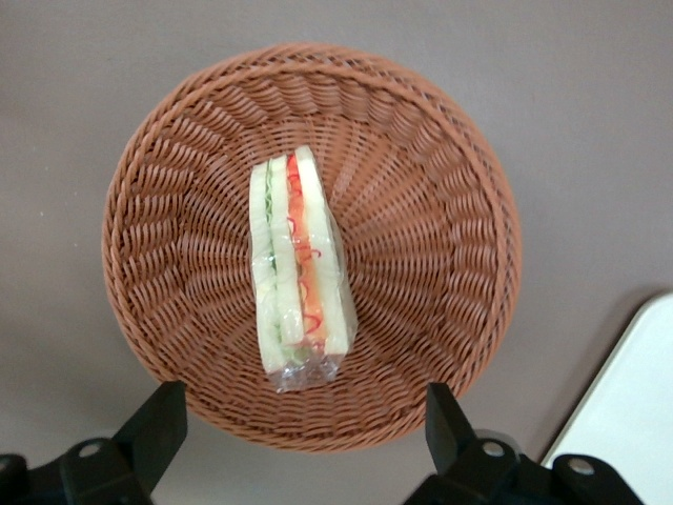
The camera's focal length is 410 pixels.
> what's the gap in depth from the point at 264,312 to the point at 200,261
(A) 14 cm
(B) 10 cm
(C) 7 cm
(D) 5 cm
B
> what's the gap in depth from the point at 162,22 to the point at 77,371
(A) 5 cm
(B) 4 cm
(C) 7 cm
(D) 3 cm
C
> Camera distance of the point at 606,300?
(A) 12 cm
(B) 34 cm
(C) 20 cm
B
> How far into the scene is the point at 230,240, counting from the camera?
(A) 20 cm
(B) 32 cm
B
